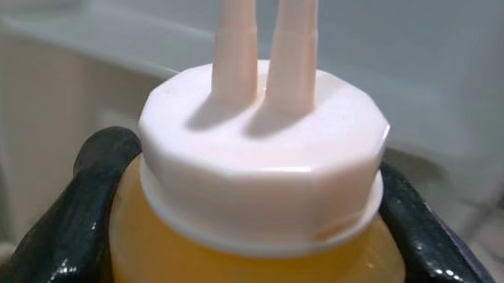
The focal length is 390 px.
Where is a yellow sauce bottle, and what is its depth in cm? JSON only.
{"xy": [255, 254], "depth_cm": 5.4}
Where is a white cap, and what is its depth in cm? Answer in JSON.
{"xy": [264, 149], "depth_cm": 5.4}
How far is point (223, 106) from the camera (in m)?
0.062
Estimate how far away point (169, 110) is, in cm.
6.1
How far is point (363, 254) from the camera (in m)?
0.059
